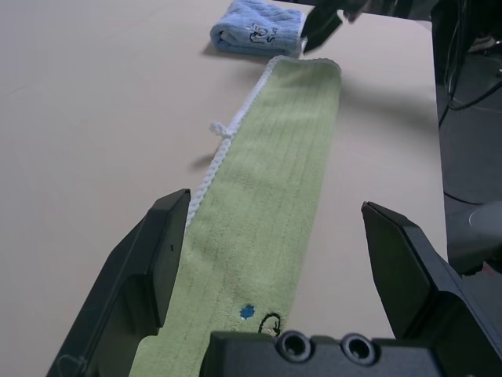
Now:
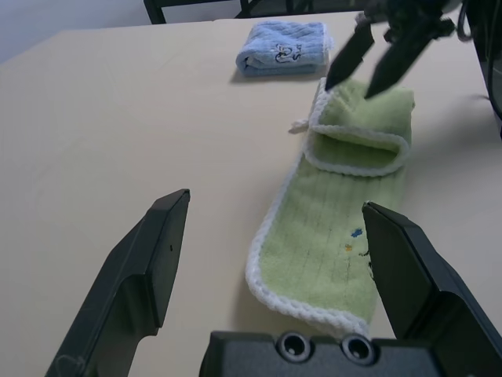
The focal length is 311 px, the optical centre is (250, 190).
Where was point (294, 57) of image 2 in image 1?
[268, 39]
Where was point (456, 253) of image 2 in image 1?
hidden
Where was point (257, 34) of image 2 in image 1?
[236, 10]
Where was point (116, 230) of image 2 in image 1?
[58, 183]
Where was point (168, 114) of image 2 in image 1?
[132, 74]
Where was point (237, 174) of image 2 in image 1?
[194, 144]
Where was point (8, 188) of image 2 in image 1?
out of view
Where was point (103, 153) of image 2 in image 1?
[55, 103]
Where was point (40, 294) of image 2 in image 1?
out of view
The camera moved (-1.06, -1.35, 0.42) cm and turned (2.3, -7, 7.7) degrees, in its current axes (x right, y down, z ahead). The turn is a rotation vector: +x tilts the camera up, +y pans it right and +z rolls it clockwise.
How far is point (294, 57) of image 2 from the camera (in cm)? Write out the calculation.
Same point in image 1: (268, 39)
Lens distortion: small
With the camera's turn undone = (268, 39) rotated by (-2.3, 7, -7.7) degrees = (286, 49)
Shift in x = 286 - 294 = -8 px, too small to triangulate
Depth by eye ≈ 45.2 cm
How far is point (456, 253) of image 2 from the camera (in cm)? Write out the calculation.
Same point in image 1: hidden, so can't triangulate
Depth by eye ≈ 25.7 cm
